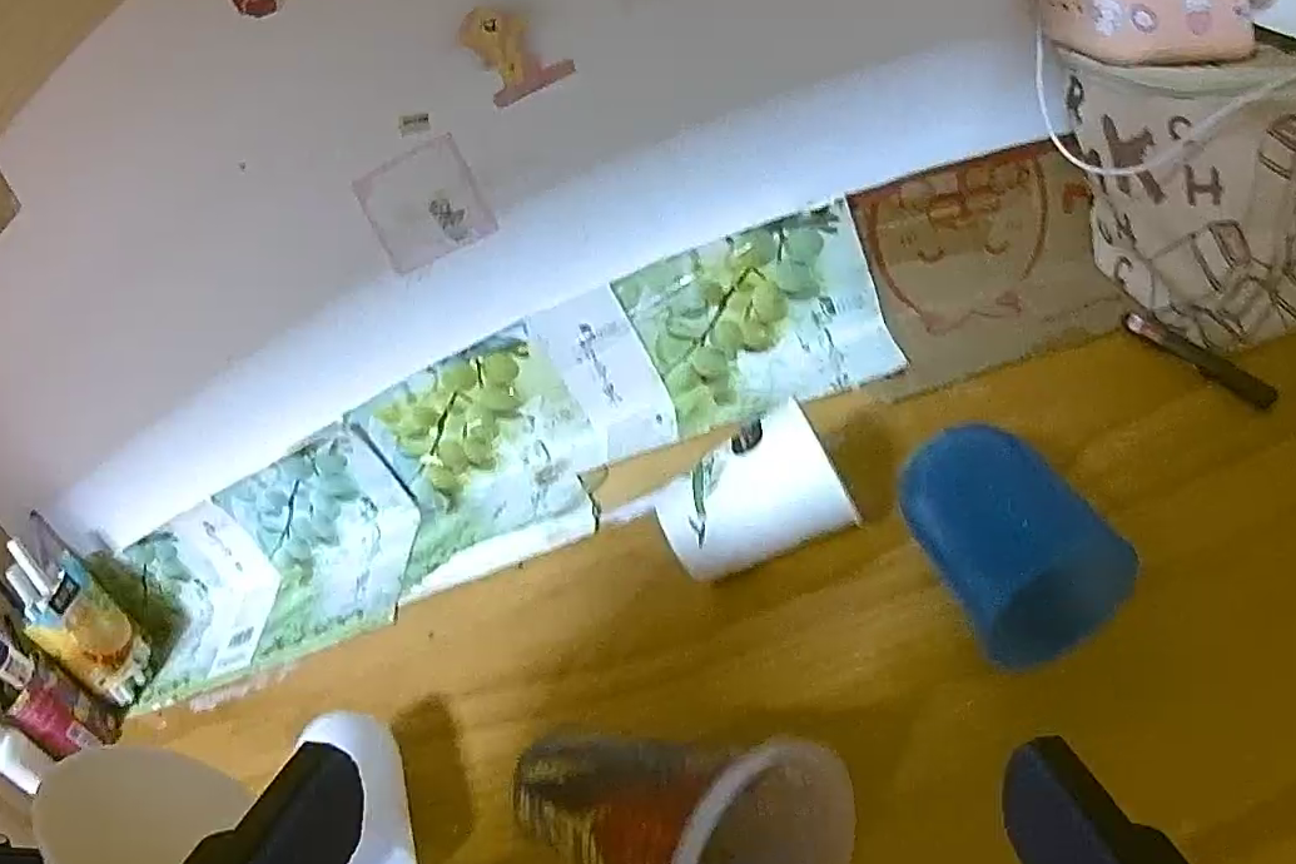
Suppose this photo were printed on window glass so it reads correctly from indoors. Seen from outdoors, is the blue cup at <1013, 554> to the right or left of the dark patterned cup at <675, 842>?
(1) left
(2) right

1

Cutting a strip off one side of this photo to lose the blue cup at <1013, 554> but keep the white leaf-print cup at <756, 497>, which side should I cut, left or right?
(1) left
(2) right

2

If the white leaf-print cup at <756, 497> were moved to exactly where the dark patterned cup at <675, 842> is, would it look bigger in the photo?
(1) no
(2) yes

2

